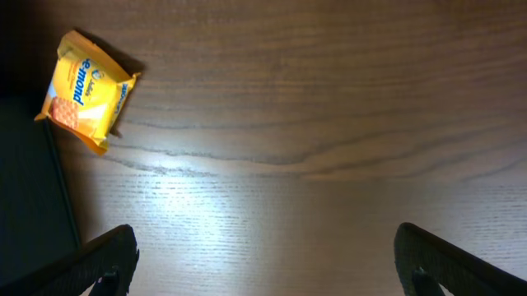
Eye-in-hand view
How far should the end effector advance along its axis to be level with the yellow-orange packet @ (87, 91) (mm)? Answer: 131 mm
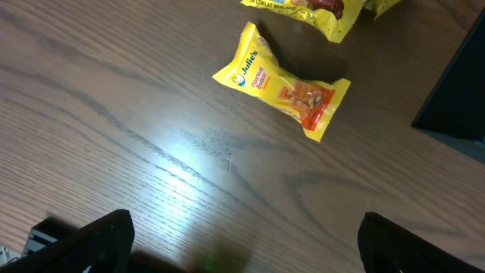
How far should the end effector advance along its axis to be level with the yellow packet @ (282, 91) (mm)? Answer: 148 mm
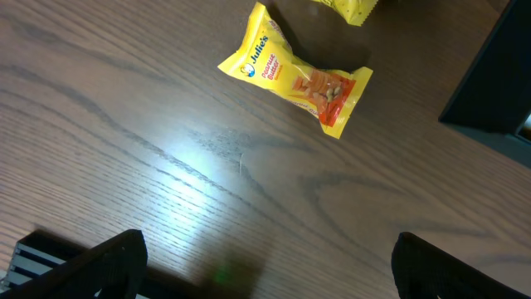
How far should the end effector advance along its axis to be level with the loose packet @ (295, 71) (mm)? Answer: 146 mm
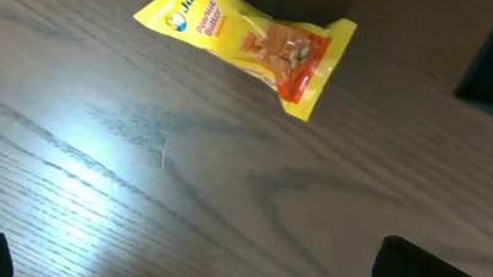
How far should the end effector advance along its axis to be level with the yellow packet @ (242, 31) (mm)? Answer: 148 mm
